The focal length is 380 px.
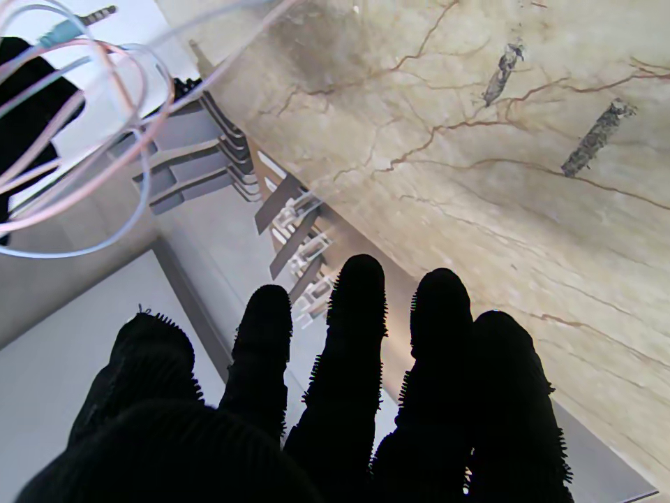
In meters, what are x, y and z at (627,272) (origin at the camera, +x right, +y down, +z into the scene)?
(0.159, 0.011, 0.212)

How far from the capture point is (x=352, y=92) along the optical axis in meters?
0.332

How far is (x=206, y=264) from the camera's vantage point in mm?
697

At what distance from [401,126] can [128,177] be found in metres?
0.828

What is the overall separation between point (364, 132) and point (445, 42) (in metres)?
0.155

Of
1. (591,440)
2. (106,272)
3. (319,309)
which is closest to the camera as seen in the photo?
(591,440)

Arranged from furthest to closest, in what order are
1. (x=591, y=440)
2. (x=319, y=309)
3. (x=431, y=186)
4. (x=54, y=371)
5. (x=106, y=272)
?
(x=106, y=272) > (x=54, y=371) > (x=319, y=309) > (x=591, y=440) > (x=431, y=186)

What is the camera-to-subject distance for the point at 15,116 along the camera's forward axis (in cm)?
15.5

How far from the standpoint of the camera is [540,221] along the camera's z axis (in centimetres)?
24.4

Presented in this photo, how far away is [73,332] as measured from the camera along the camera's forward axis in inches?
26.61

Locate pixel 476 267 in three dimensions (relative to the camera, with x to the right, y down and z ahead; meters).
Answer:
(0.130, 0.015, 0.357)

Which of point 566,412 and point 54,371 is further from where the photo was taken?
point 54,371

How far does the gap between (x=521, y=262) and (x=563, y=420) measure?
24.6 centimetres

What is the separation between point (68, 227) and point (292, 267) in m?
0.598

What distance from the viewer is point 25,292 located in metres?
0.769

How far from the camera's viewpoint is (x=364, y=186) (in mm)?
461

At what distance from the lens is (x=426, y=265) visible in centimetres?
45.9

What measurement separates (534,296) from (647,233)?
12.6 centimetres

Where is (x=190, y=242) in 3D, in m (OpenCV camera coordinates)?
(-0.284, -0.017, 0.741)

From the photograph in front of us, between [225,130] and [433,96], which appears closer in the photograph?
[433,96]

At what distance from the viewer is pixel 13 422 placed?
601mm

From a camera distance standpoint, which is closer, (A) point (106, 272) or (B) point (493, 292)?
(B) point (493, 292)

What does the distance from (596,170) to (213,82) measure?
74.0 centimetres
